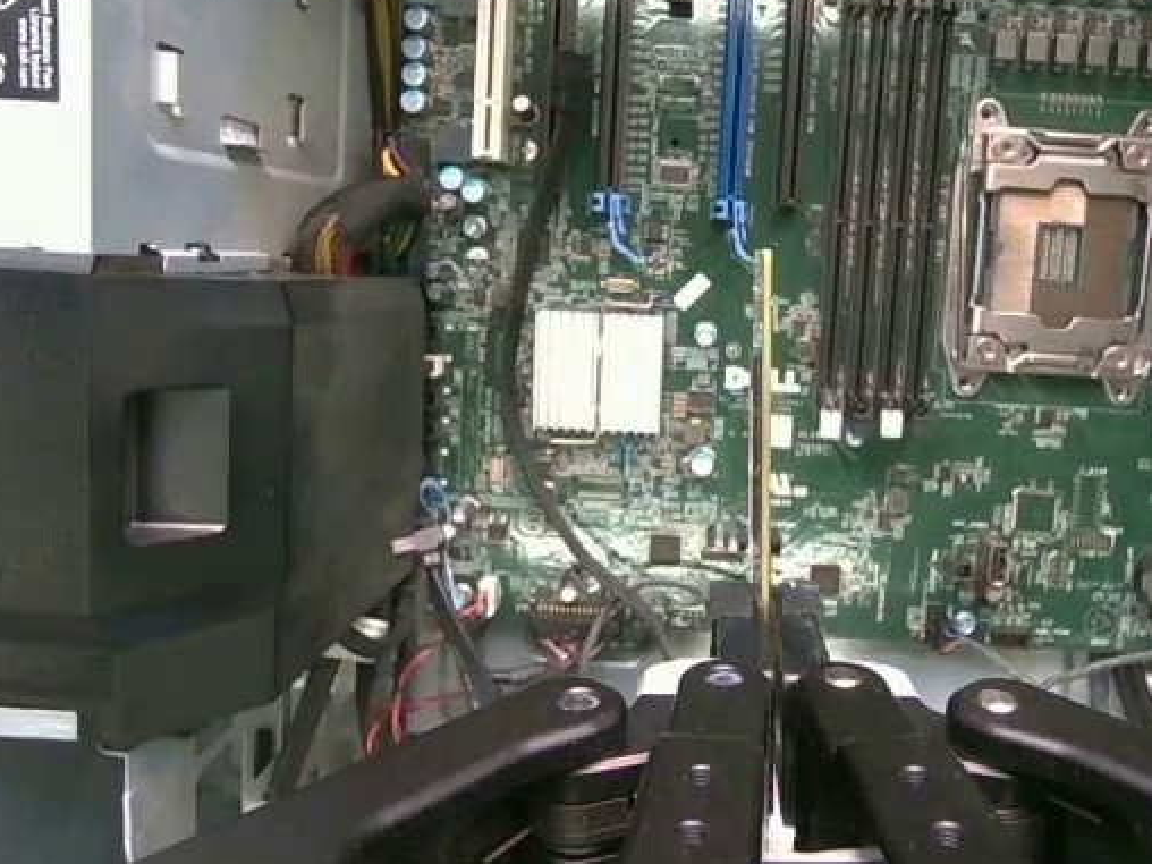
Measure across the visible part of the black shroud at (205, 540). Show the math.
Physical size ~ 9.9 cm
Endpoints: (205, 275), (205, 724)
Apparent size = 724 - 275 = 449 px
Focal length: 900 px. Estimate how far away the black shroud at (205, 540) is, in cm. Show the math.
Depth = focal length * physical size / apparent size = 900 * 9.9 / 449 = 19.8 cm
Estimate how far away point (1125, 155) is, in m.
0.303
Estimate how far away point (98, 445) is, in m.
0.169
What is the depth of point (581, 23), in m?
0.302
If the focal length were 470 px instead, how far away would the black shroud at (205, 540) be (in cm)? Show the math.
Depth = focal length * physical size / apparent size = 470 * 9.9 / 449 = 10.4 cm
